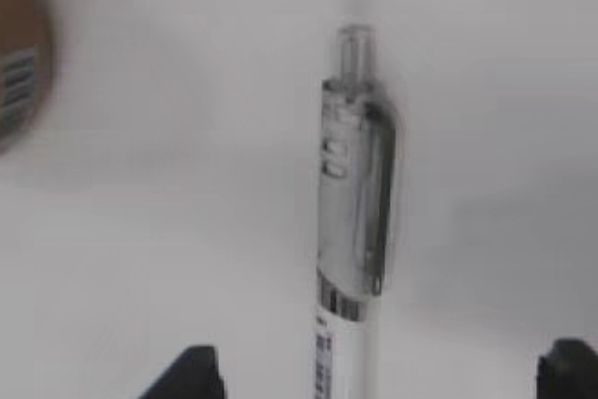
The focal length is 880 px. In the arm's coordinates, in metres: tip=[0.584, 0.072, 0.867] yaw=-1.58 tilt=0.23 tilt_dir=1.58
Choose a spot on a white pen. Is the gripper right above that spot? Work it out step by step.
White pen: pixel (358, 130)
Going straight down, the gripper lands at: (451, 159)
Gap right in the picture ≈ -0.019 m
Gap up in the picture ≈ 0.008 m
Picture right, in the arm's axes = (cos(yaw), sin(yaw)) = (cos(-1.58), sin(-1.58)) = (-0.009, -1.000)
Picture up, in the arm's axes = (-sin(yaw), cos(yaw)) = (1.000, -0.009)
Move = gap right × picture right + gap up × picture up = -0.019 × (-0.009, -1.000) + 0.008 × (1.000, -0.009) = (0.008, 0.019) m
Goal = tip + move = (0.584, 0.072) + (0.008, 0.019) = (0.592, 0.091) m
Distance to move = √(0.008² + 0.019²) = 0.021 m
Lined up (within 0.02 m)? 0.021 ≥ 0.02, so no
